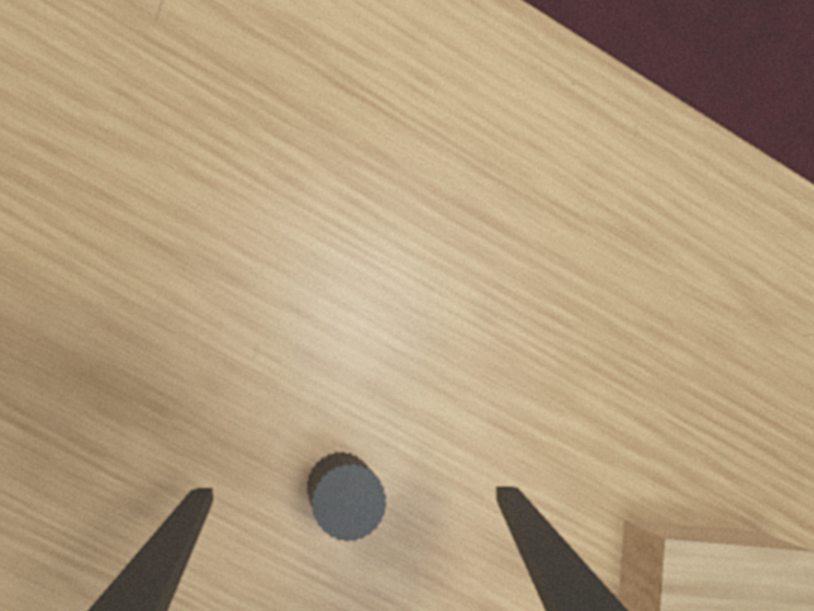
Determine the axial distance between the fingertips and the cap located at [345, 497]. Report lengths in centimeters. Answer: 1.7 centimeters or so.
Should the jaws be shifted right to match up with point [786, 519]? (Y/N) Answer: Y.
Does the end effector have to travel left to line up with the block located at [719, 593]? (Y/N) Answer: N.
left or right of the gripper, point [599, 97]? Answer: Point [599, 97]? right.
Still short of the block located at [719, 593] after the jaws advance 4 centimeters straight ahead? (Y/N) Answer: N.
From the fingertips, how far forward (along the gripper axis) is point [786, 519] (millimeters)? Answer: Around 55 millimeters forward.
